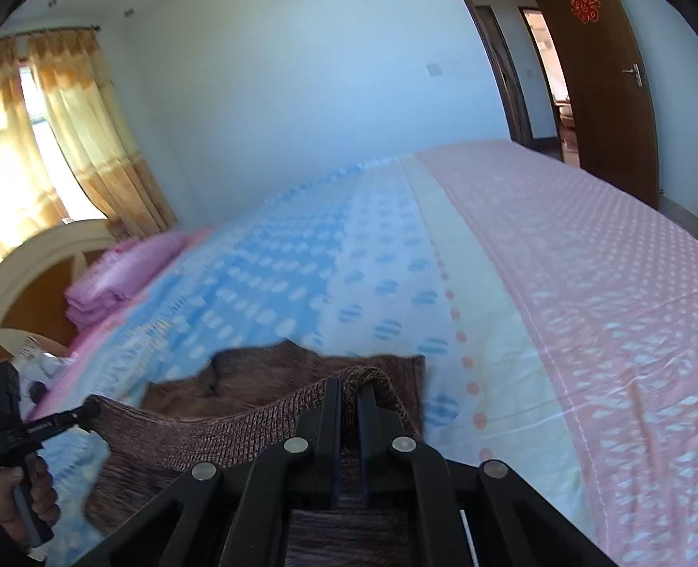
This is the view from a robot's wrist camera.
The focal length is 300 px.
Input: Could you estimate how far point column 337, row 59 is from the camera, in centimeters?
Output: Somewhere near 160.5 centimeters.
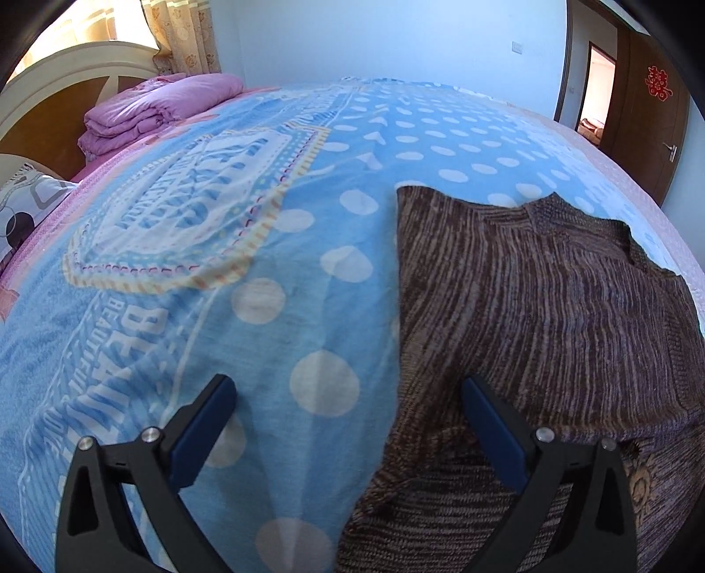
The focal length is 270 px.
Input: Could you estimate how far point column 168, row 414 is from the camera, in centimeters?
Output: Somewhere near 9.5 centimeters.
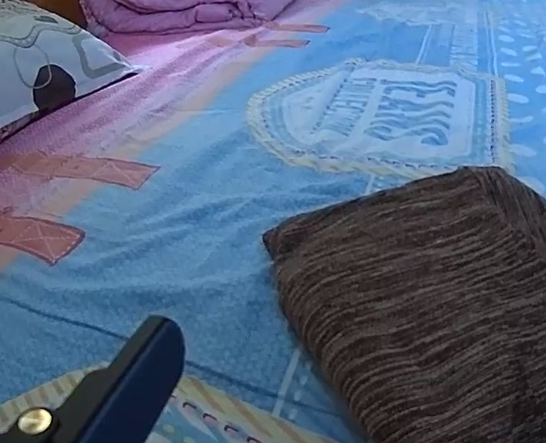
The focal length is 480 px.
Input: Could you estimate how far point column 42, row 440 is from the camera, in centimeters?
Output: Somewhere near 6.8 centimeters.
